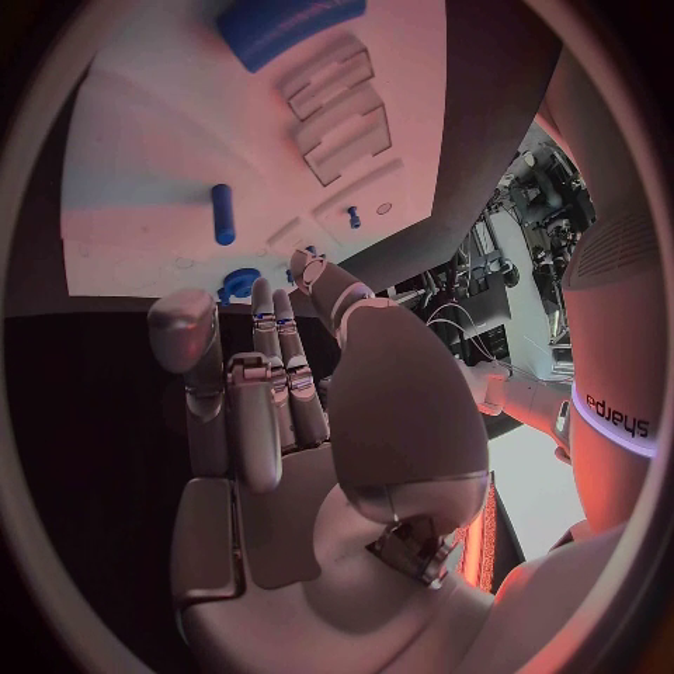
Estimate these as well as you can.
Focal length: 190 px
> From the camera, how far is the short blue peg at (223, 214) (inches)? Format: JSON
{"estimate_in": 4.5}
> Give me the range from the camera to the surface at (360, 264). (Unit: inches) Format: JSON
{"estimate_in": 16.6}
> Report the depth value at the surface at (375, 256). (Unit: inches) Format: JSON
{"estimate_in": 16.0}
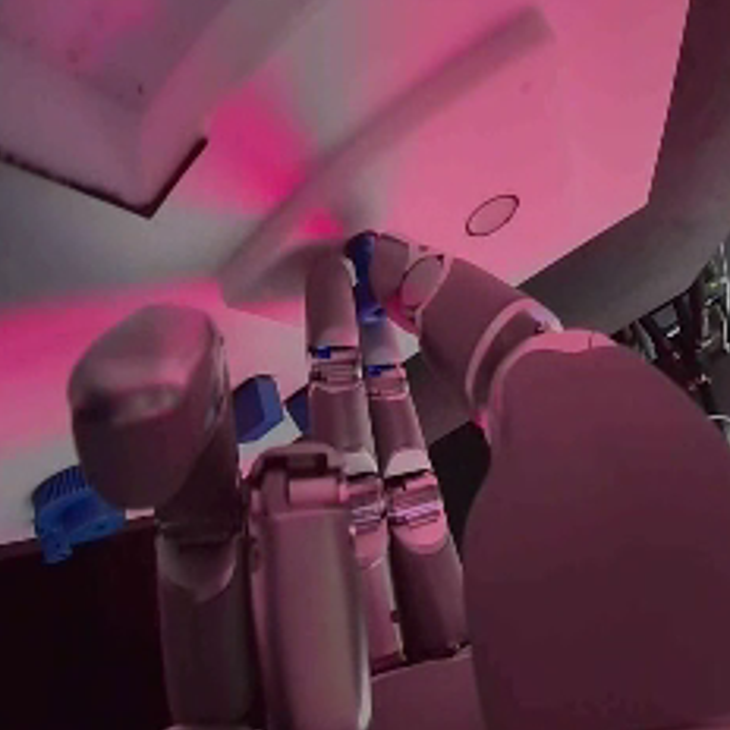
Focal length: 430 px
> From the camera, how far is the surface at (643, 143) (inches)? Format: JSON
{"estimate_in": 5.8}
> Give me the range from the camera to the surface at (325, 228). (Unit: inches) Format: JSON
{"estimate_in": 4.9}
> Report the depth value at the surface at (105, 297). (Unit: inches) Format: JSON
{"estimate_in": 4.5}
